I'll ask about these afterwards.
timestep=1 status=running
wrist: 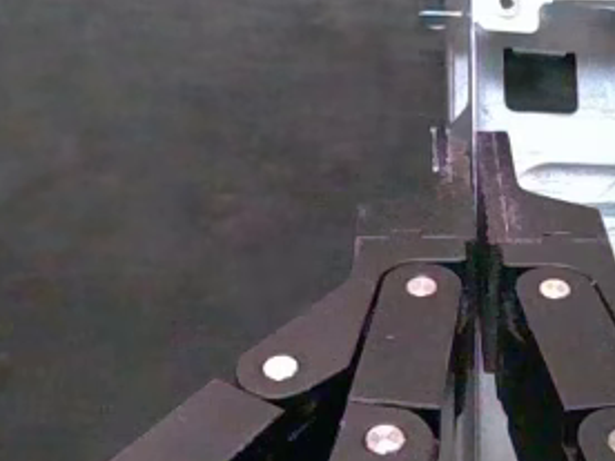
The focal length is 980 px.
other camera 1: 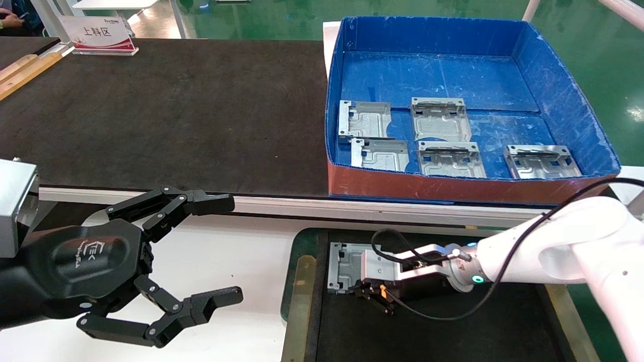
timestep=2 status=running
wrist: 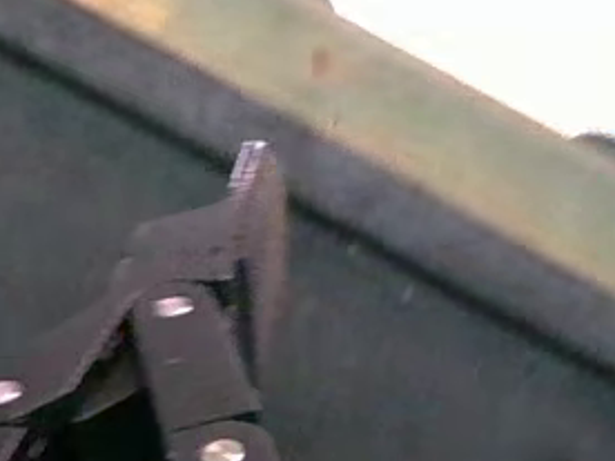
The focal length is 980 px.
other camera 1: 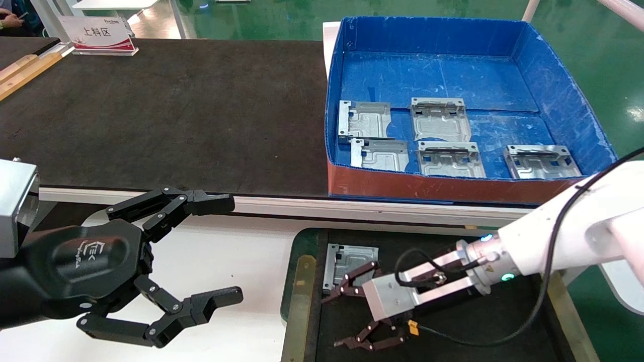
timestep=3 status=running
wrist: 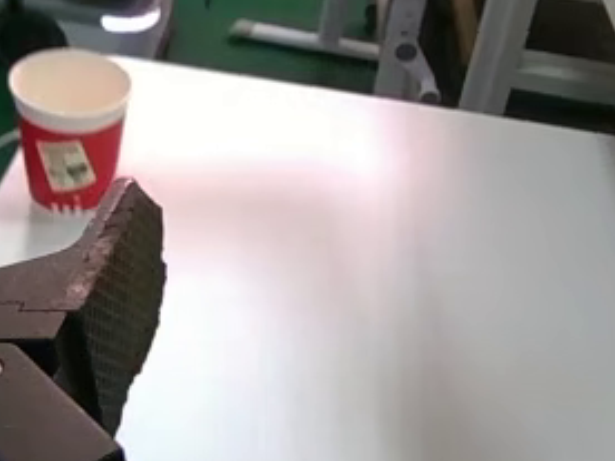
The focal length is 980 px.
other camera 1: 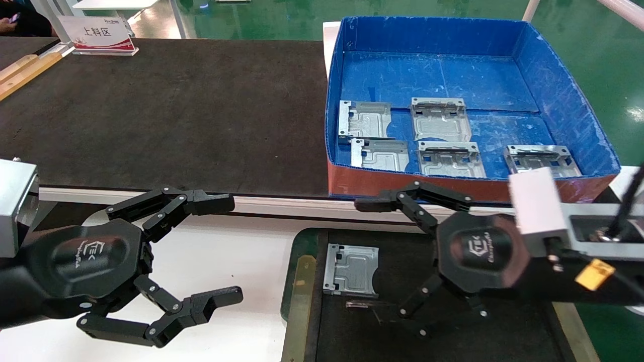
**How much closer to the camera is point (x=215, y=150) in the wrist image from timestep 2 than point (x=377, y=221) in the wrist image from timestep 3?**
22.3 inches

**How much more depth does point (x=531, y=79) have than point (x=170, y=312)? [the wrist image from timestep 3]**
approximately 21.3 inches

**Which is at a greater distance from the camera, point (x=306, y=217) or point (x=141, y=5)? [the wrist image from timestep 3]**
point (x=141, y=5)

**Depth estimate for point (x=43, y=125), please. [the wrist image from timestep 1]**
approximately 6.5 inches

